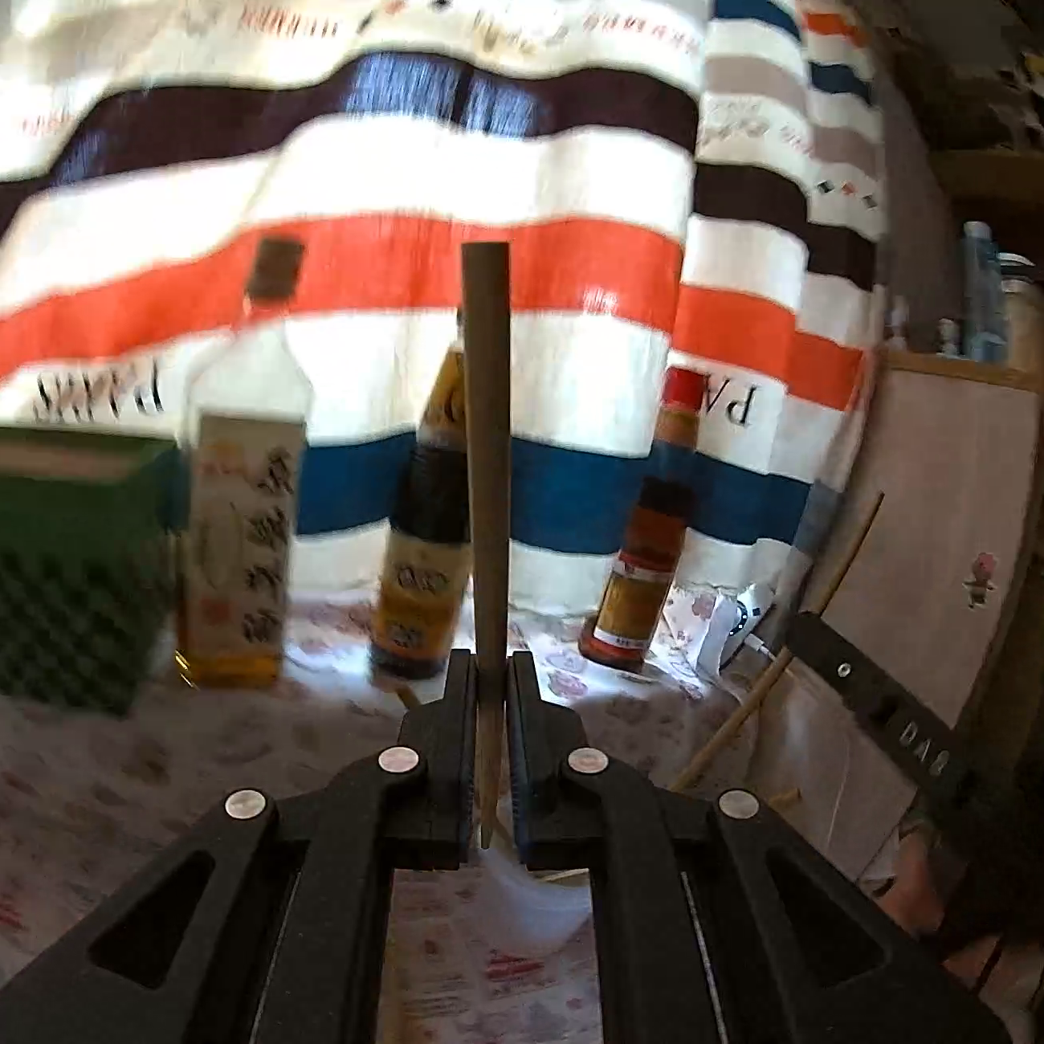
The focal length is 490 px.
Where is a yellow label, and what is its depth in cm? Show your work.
Position in the image: (422, 581)
Edge pixels: (380, 590), (460, 605)
Size in the image = √((460 - 380)² + (605 - 590)²) = 81 px
Actual size ≈ 5.3 cm
Depth = focal length × actual size / size in the image = 490 × 5.3 / 81 = 32.1 cm
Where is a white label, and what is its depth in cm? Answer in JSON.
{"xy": [243, 462], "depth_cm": 22.4}
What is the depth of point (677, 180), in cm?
23.3
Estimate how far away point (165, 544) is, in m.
0.252
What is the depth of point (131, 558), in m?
0.205
